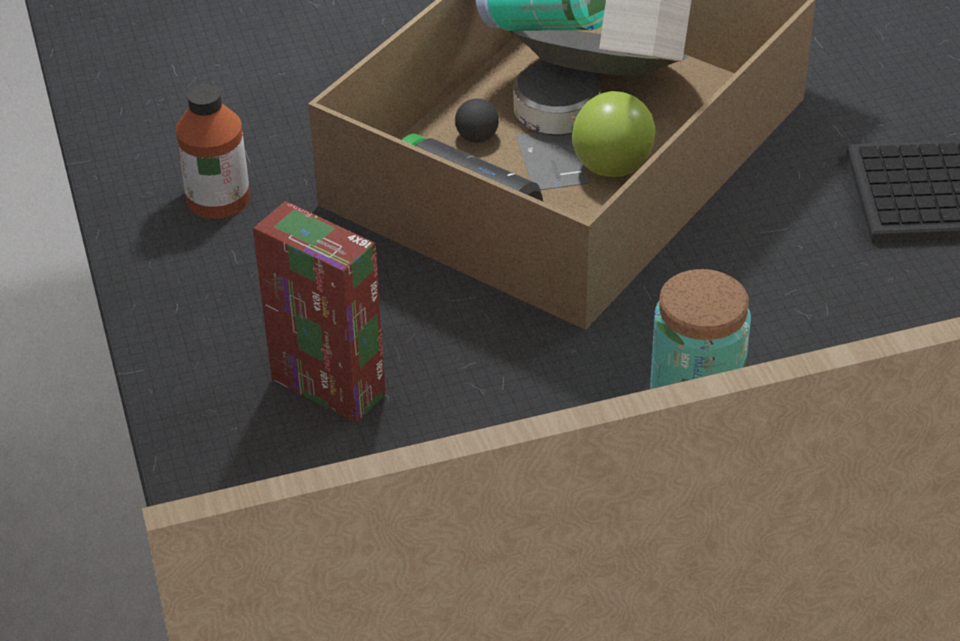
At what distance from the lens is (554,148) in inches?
74.77

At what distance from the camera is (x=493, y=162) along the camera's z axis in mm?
1887

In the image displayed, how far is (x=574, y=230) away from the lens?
1.653 meters

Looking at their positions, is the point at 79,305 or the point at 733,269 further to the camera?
the point at 79,305

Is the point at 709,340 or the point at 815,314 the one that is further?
the point at 815,314

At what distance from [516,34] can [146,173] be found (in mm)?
380

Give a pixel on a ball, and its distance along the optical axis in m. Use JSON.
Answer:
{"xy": [476, 120], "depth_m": 1.879}

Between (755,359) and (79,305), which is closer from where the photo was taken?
(755,359)

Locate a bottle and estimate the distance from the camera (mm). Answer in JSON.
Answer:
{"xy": [212, 155], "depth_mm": 1786}

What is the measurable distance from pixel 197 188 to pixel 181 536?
24.01 inches

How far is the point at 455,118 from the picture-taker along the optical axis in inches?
74.58

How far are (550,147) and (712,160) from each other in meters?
0.171

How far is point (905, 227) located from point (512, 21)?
41.8cm

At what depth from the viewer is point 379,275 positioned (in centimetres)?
177.7

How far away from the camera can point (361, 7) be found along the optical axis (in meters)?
2.083

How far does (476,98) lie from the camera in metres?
1.894

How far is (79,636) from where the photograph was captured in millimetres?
2377

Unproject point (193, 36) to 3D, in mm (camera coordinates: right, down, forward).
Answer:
(-299, -296, 2049)

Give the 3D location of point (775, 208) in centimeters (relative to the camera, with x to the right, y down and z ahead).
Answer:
(27.7, -10.5, 183.7)
